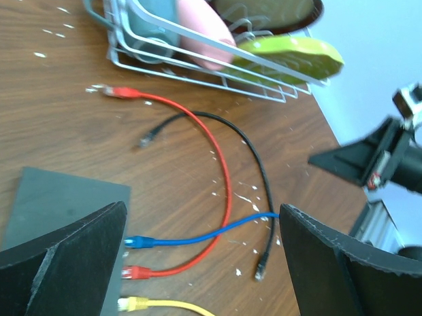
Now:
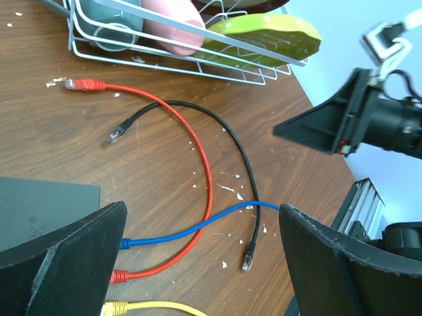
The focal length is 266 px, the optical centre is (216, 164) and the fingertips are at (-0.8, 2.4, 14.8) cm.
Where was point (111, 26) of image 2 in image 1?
[151, 41]
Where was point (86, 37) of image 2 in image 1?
[128, 49]
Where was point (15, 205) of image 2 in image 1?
[57, 197]
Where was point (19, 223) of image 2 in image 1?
[59, 214]
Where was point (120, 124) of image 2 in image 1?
[149, 130]
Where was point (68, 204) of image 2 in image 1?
[102, 201]
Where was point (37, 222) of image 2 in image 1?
[76, 215]
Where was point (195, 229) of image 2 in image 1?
[212, 235]
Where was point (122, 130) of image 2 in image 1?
[151, 135]
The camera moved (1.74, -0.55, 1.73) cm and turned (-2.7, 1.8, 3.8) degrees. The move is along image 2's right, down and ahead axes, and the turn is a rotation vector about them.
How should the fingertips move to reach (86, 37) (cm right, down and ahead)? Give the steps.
Match in image 1: (128, 49)
Lens distortion: small
With the camera's turn undone = (128, 49) rotated by (2.7, -1.8, -3.8) degrees = (108, 39)
Shift in x = 108 - 86 = 22 px
Pixels from centre = 108 - 216 = -108 px
Depth = (focal length × move right - pixels from centre × move ahead) / shift = (266 × 1.74 - (-108) × 1.73) / 22 = (462.84 - (-186.84)) / 22 = 649.68 / 22 = 29.5 cm
Right of the camera ≈ -14.5 cm
Down from the camera ≈ -14.4 cm
Offset = (right, down, depth) - fingertips = (-14.5, -14.4, 29.5) - (-0.8, 2.4, 14.8) = (-13.7, -16.8, 14.7) cm
Would the fingertips close on that exact spot? no
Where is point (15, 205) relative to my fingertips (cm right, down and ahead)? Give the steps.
Match in image 1: (57, 197)
Lens distortion: small
With the camera's turn undone = (57, 197) rotated by (2.7, -1.8, -3.8) degrees = (49, 196)
Shift in x = 49 - 15 = 34 px
Pixels from centre = 49 - 216 = -167 px
Depth = (focal length × move right - pixels from centre × move ahead) / shift = (266 × 1.74 - (-167) × 1.73) / 34 = (462.84 - (-288.91)) / 34 = 751.75 / 34 = 22.1 cm
Right of the camera ≈ -16.9 cm
Down from the camera ≈ 3.5 cm
Offset = (right, down, depth) - fingertips = (-16.9, 3.5, 22.1) - (-0.8, 2.4, 14.8) = (-16.1, 1.1, 7.3) cm
Would the fingertips close on that exact spot? no
